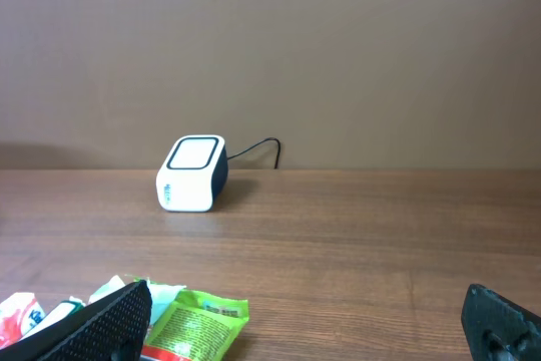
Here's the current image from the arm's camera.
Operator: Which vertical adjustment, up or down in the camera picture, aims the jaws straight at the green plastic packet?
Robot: down
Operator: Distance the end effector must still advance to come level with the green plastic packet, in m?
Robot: ~0.119m
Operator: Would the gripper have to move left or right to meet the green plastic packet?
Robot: left
